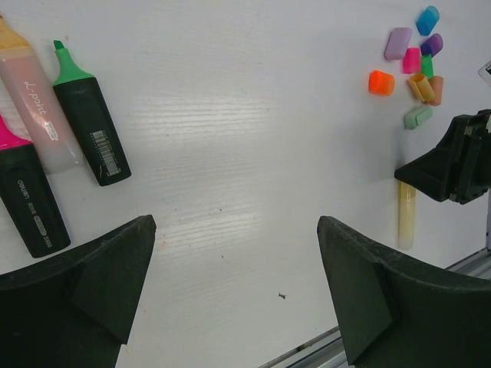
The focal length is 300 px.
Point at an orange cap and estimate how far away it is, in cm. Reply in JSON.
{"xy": [382, 83], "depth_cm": 36.7}
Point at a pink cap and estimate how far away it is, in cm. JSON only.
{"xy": [411, 61], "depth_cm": 39.8}
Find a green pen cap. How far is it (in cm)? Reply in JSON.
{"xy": [70, 72], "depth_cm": 19.6}
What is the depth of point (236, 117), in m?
0.277
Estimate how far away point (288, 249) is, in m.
0.326
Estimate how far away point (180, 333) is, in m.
0.268
